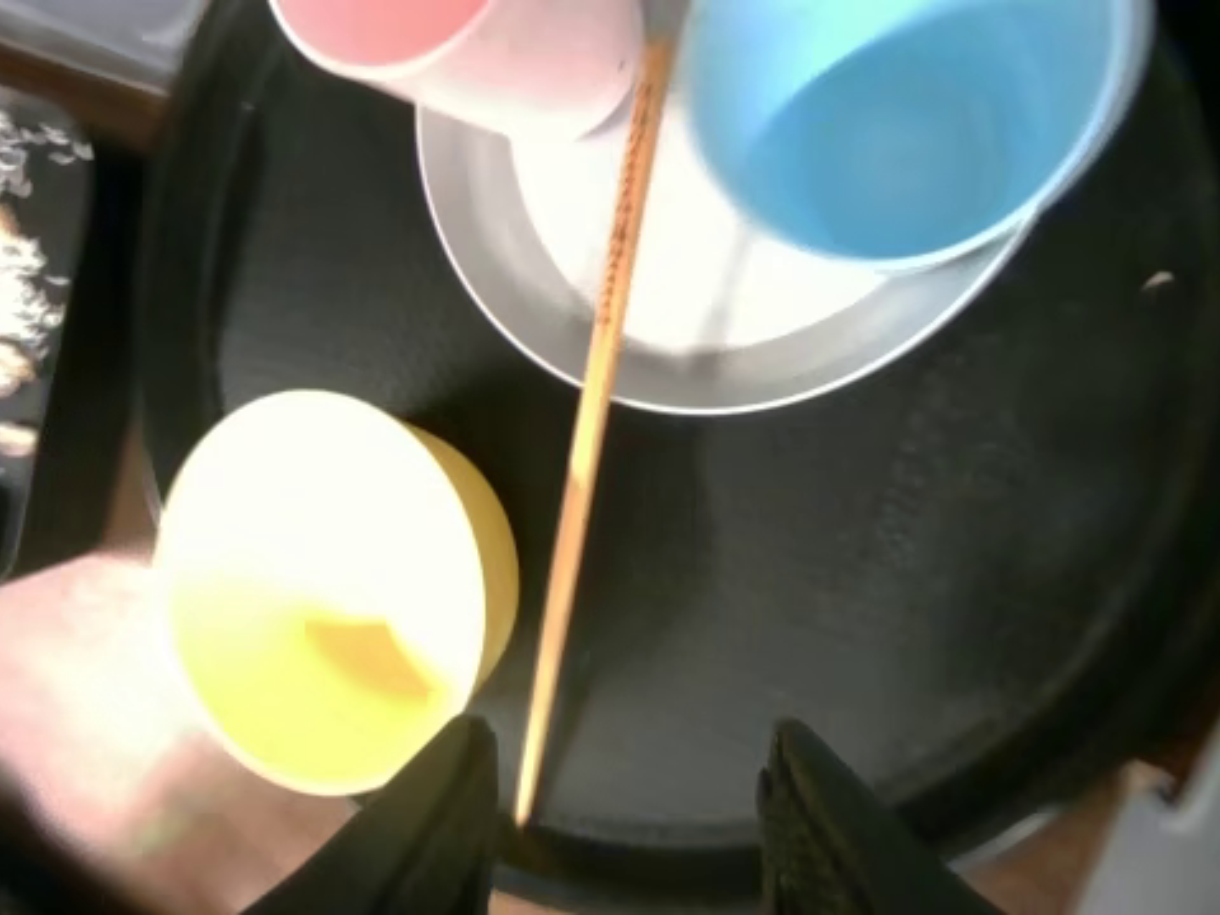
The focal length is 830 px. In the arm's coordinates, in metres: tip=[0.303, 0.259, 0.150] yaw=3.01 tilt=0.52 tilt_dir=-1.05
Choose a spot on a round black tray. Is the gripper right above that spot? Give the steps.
Round black tray: at (926, 560)
Where the gripper would land: (802, 562)
Error right in the image: about 0.034 m
Error up in the image: about 0.002 m
Image right, in the arm's axes = (cos(yaw), sin(yaw)) = (cos(3.01), sin(3.01)) = (-0.991, 0.131)
Image up, in the arm's axes = (-sin(yaw), cos(yaw)) = (-0.131, -0.991)
Move = error right * image right + error up * image up = 0.034 * (-0.991, 0.131) + 0.002 * (-0.131, -0.991) = (-0.034, 0.002) m
Target = tip + move = (0.303, 0.259) + (-0.034, 0.002) = (0.269, 0.261) m
Distance to move = sqrt((-0.034)^2 + 0.002^2) = 0.034 m
Lined up (within 0.02 m)? 0.034 >= 0.02, so no
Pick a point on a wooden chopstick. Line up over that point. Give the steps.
Wooden chopstick: at (649, 85)
Where the gripper would land: (802, 562)
Error right in the image: about -0.038 m
Error up in the image: about 0.132 m
Image right, in the arm's axes = (cos(yaw), sin(yaw)) = (cos(3.01), sin(3.01)) = (-0.991, 0.131)
Image up, in the arm's axes = (-sin(yaw), cos(yaw)) = (-0.131, -0.991)
Move = error right * image right + error up * image up = -0.038 * (-0.991, 0.131) + 0.132 * (-0.131, -0.991) = (0.020, -0.136) m
Target = tip + move = (0.303, 0.259) + (0.020, -0.136) = (0.323, 0.123) m
Distance to move = sqrt(0.020^2 + (-0.136)^2) = 0.137 m
Lined up before the move (within 0.02 m)? 0.137 >= 0.02, so no
